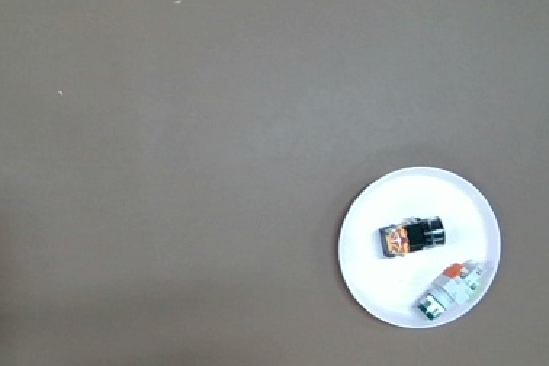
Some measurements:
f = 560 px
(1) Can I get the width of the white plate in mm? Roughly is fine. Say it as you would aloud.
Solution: One hundred eighty-five millimetres
